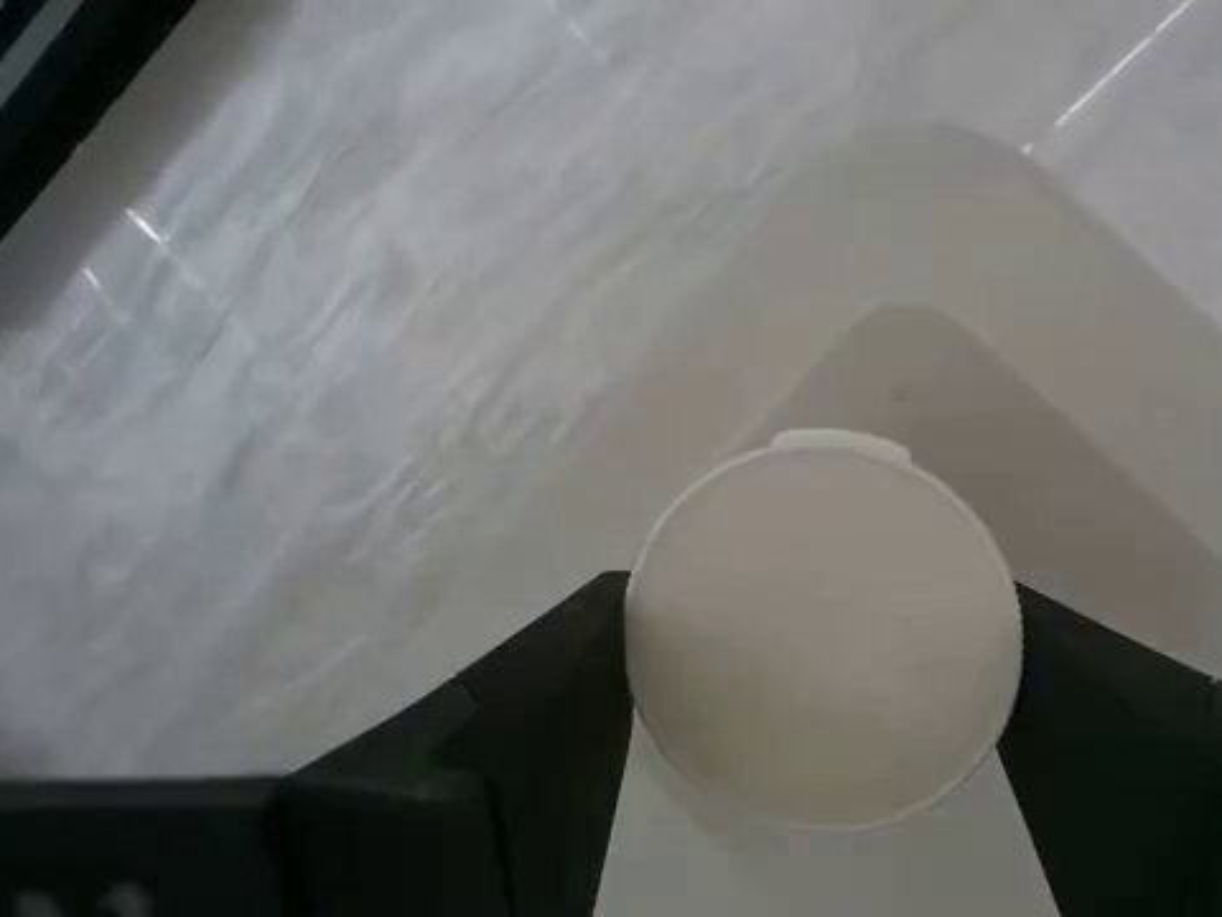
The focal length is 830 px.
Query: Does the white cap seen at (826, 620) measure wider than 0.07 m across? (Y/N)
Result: N
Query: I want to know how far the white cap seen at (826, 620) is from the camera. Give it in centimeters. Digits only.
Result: 9.5
